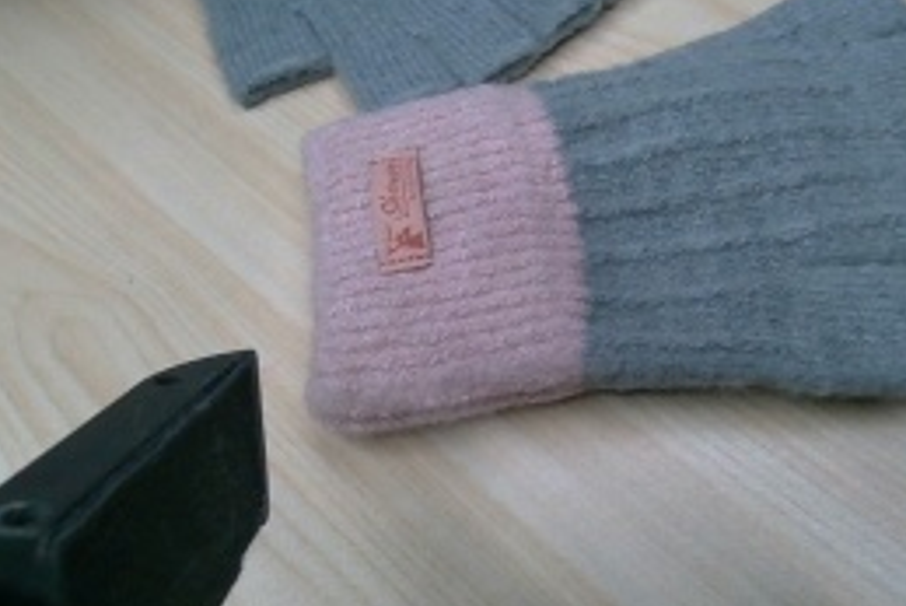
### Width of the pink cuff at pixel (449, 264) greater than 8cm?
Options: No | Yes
No

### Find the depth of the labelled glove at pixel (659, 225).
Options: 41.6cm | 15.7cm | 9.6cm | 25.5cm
15.7cm

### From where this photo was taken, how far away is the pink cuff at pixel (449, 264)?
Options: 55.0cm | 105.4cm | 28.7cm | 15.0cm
15.0cm

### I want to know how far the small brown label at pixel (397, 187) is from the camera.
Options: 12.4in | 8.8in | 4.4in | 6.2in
6.2in

